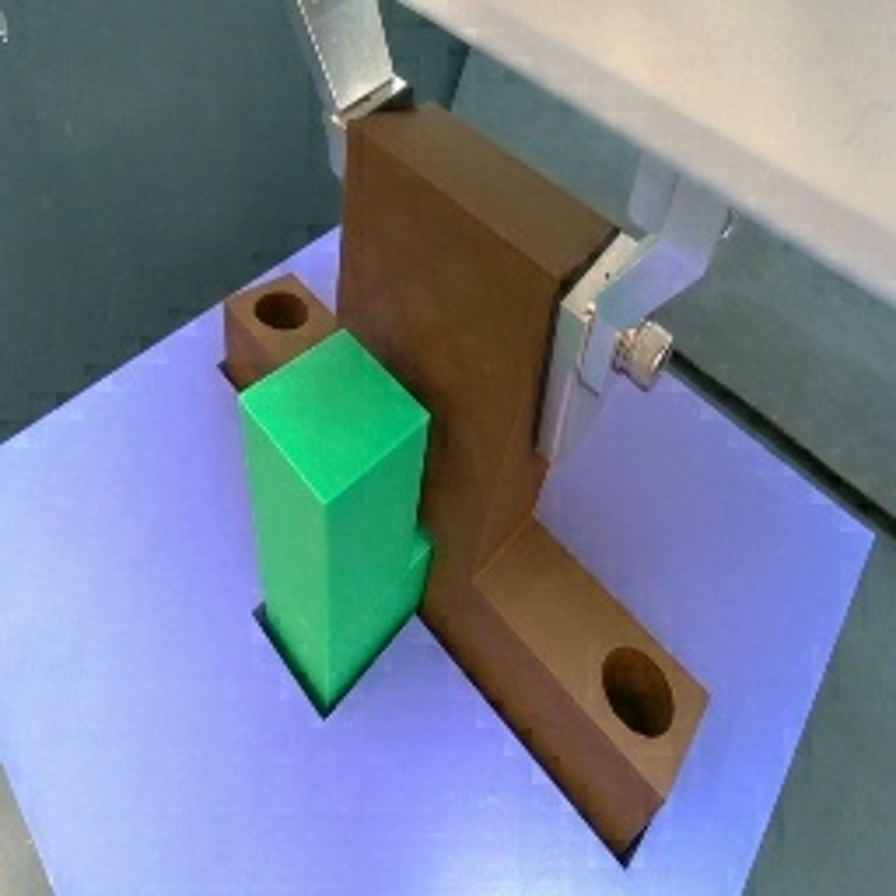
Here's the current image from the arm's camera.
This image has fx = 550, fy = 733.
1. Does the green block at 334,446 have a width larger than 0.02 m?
yes
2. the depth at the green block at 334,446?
0.111 m
